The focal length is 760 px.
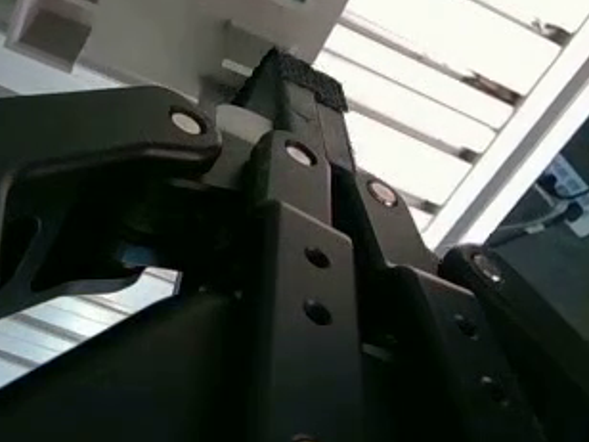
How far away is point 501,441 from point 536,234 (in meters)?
1.47

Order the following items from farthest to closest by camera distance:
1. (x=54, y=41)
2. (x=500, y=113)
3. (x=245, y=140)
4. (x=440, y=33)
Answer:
1. (x=500, y=113)
2. (x=440, y=33)
3. (x=54, y=41)
4. (x=245, y=140)

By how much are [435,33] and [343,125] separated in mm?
237

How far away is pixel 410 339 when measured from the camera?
10.0 cm

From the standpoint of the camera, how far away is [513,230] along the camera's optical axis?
147.5 centimetres

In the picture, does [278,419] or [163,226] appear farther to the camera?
[163,226]

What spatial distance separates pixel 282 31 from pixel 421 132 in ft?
0.33

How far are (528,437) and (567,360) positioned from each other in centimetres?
3.0

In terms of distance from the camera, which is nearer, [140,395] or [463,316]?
[140,395]

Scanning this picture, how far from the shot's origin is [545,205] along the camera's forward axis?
1442 millimetres

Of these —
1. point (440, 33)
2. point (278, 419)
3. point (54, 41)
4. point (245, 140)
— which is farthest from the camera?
point (440, 33)

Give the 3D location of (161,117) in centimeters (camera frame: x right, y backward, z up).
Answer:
(-2.0, -11.1, 1.5)

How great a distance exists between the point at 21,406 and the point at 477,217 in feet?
1.31

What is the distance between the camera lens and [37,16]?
34.1 centimetres

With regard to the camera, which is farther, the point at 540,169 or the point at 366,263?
the point at 540,169

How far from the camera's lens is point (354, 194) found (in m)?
0.13

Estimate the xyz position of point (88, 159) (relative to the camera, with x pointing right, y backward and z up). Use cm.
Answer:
(-2.7, -9.6, 0.8)

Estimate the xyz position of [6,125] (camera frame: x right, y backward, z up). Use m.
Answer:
(-0.036, -0.092, 0.012)

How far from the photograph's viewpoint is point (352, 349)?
8.5 cm

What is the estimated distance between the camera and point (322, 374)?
0.259ft

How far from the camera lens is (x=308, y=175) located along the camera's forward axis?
121 millimetres

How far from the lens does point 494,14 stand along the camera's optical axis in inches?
14.55

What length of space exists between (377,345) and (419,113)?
12.30 inches
